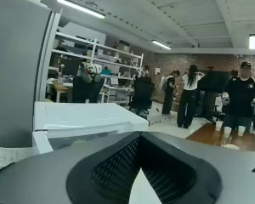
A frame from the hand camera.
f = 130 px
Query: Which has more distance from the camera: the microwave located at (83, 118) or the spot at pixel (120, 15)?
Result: spot at pixel (120, 15)
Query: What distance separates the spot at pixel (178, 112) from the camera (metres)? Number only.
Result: 3.21
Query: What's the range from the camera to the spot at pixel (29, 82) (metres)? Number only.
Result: 0.61
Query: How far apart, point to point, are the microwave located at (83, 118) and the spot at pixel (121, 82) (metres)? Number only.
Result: 4.12
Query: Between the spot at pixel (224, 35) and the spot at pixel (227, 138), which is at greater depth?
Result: spot at pixel (224, 35)
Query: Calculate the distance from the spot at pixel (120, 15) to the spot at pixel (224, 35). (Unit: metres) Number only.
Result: 3.34
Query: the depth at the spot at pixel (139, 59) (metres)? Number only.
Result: 4.63
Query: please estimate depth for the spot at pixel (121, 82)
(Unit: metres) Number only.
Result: 4.58
